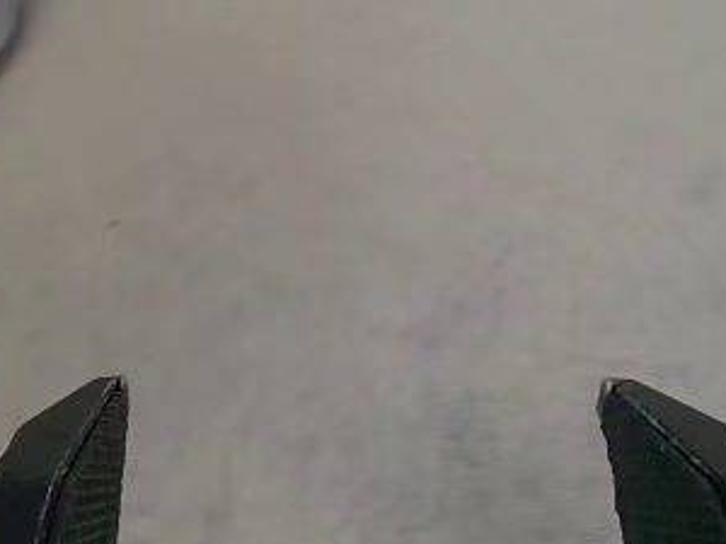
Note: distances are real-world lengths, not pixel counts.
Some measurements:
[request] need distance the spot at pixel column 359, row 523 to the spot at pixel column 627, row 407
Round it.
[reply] They're about 0.09 m apart.
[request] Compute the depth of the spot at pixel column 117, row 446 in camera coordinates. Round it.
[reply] It's 0.10 m away.
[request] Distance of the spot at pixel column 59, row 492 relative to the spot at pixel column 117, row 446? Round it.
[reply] Straight line: 0.02 m.
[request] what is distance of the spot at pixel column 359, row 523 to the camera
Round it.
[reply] It's about 0.18 m away.
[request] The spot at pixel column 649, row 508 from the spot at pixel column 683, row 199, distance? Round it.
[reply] It comes to 0.11 m.
